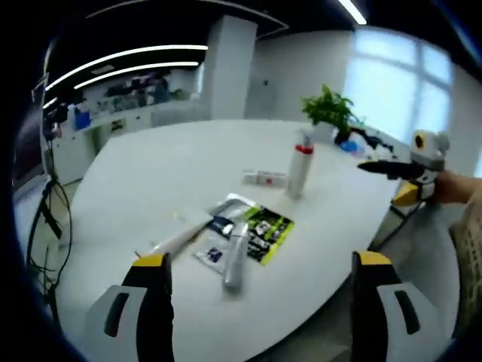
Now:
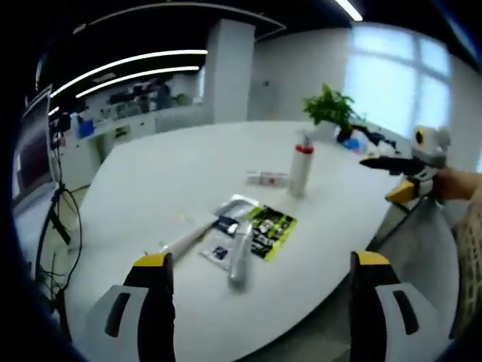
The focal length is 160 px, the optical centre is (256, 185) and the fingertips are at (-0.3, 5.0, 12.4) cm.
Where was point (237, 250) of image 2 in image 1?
[232, 252]
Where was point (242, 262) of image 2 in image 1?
[238, 266]
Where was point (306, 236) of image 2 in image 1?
[304, 238]
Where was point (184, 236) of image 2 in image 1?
[177, 235]
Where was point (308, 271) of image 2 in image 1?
[306, 275]
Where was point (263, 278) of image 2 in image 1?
[259, 282]
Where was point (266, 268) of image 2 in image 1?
[262, 272]
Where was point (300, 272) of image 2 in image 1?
[298, 276]
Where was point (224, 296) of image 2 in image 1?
[218, 301]
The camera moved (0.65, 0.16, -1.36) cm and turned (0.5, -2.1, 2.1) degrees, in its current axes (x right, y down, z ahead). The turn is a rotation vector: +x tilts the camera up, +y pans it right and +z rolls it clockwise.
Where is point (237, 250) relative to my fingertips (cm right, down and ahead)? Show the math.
Same point in image 1: (232, 252)
Lens distortion: small
Without the rotation = (232, 252) rotated by (-0.5, 2.1, -2.1) degrees = (240, 254)
Shift in y = 254 - 250 = 4 px, too small to triangulate
Depth by eye ≈ 22.6 cm
Right of the camera ≈ -2.8 cm
Down from the camera ≈ 9.7 cm
Offset = (right, down, depth) - fingertips = (-2.8, 9.7, 22.6) - (-0.3, 5.0, 12.4) = (-2.5, 4.7, 10.2) cm
If I closed now, would that point be between the fingertips? no
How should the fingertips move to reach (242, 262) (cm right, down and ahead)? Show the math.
Same point in image 1: (238, 266)
Lens distortion: small
Without the rotation = (238, 266) rotated by (-0.5, 2.1, -2.1) degrees = (247, 268)
Shift in y = 268 - 262 = 6 px, too small to triangulate
Depth by eye ≈ 20.9 cm
Right of the camera ≈ -1.9 cm
Down from the camera ≈ 11.0 cm
Offset = (right, down, depth) - fingertips = (-1.9, 11.0, 20.9) - (-0.3, 5.0, 12.4) = (-1.6, 6.0, 8.5) cm
If I closed now, would that point be between the fingertips? no
